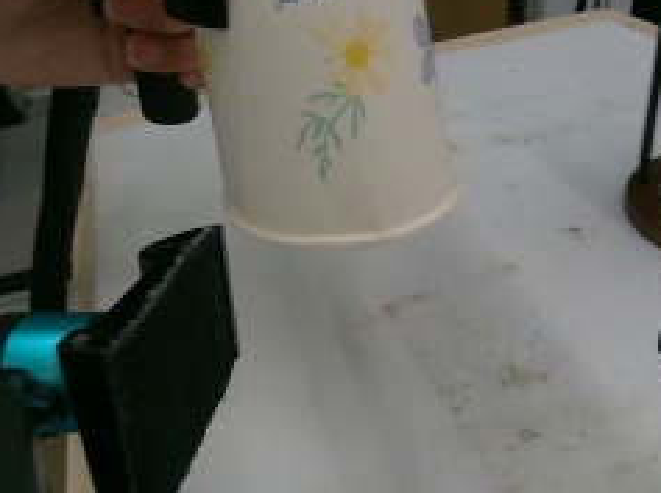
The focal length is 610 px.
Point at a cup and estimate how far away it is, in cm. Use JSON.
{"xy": [333, 98], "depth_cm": 14.2}
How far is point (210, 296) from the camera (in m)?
0.10
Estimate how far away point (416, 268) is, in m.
0.33
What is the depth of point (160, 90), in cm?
22.9
